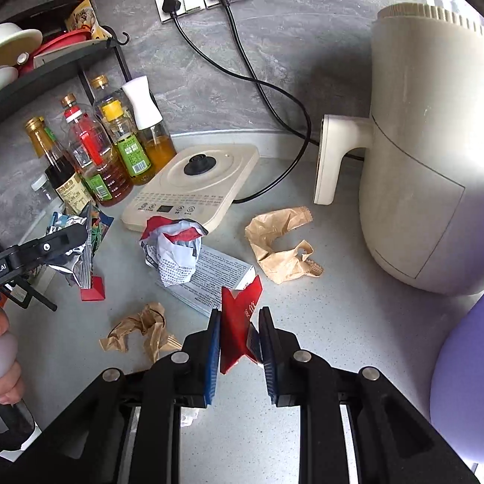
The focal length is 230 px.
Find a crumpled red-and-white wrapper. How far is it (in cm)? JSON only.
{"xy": [173, 250], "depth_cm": 19.4}
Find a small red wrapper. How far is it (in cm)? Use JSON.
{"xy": [238, 324], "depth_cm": 12.1}
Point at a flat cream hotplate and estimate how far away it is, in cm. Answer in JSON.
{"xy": [197, 182], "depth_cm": 33.2}
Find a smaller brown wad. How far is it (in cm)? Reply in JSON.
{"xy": [142, 328], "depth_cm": 20.3}
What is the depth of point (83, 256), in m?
0.16
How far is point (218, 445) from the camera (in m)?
0.14
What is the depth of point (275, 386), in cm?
6.7
